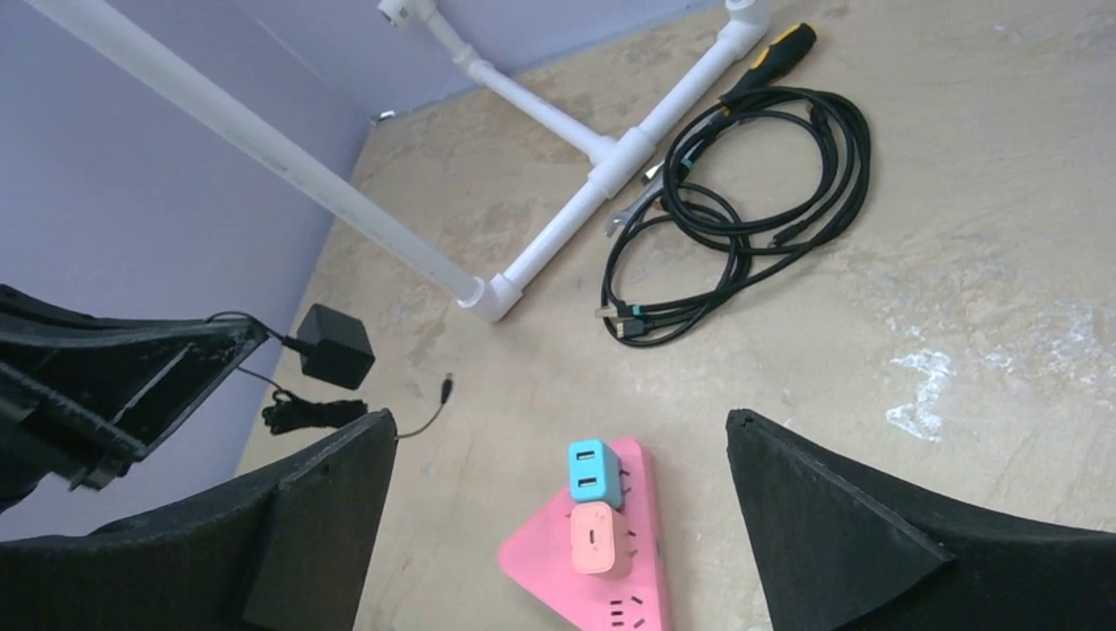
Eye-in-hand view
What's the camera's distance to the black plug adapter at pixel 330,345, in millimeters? It's roughly 317 millimeters from the lens.
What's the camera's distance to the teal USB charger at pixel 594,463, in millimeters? It's roughly 372 millimeters from the lens.
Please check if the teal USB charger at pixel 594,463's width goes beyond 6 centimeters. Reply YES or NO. NO
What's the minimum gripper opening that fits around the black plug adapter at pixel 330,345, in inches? I'd estimate 2 inches.
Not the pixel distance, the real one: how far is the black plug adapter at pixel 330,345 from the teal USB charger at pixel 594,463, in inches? It comes to 7 inches.
